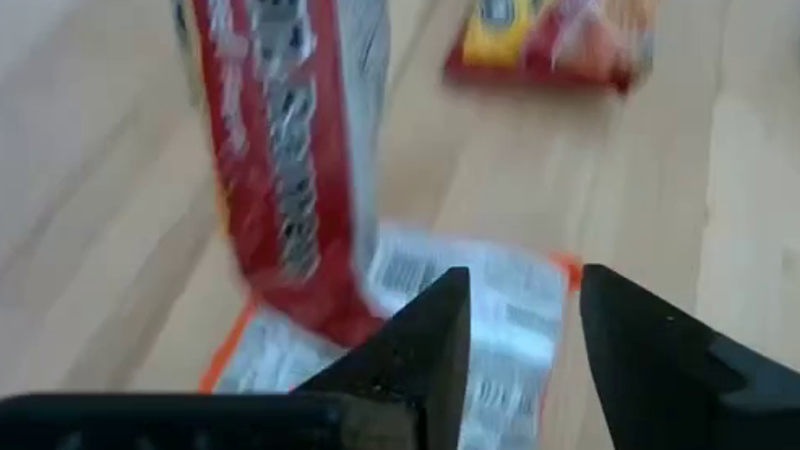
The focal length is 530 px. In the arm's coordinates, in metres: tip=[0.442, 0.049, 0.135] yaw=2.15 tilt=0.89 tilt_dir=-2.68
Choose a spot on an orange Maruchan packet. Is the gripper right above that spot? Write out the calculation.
Orange Maruchan packet: pixel (559, 30)
Going straight down, the gripper lands at: (453, 401)
Error right in the picture ~ 0.050 m
Error up in the picture ~ 0.187 m
Picture right, in the arm's axes = (cos(yaw), sin(yaw)) = (cos(2.15), sin(2.15)) = (-0.547, 0.837)
Picture up, in the arm's axes = (-sin(yaw), cos(yaw)) = (-0.837, -0.547)
Move = error right * picture right + error up * picture up = 0.050 * (-0.547, 0.837) + 0.187 * (-0.837, -0.547) = (-0.184, -0.060) m
New position = tip + move = (0.442, 0.049) + (-0.184, -0.060) = (0.258, -0.011) m
Distance to move = sqrt((-0.184)**2 + (-0.060)**2) = 0.194 m
Lined up (within 0.02 m)? 0.194 >= 0.02, so no
